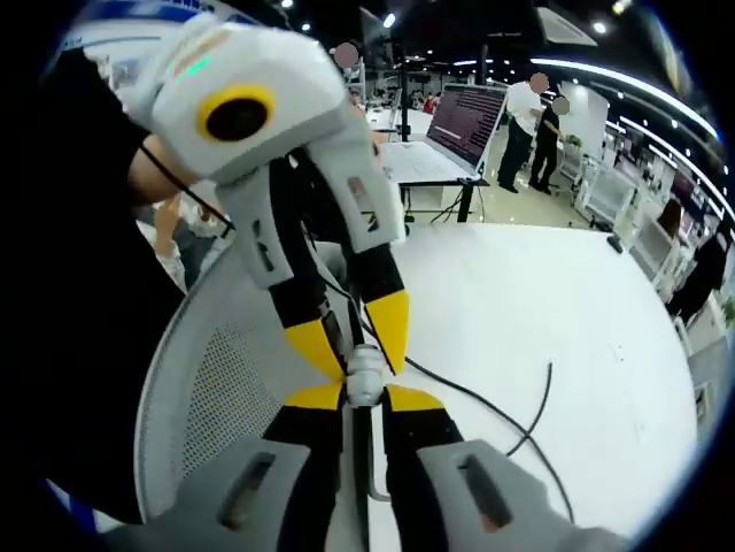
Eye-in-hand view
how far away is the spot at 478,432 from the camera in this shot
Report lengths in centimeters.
26.4 centimeters

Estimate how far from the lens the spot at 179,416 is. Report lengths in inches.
4.3 inches

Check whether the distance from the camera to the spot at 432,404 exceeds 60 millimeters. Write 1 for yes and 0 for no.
1

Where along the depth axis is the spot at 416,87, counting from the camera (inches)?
166.9 inches

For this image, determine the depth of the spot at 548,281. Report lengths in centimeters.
46.9 centimeters

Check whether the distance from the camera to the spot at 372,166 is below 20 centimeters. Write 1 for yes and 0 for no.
1

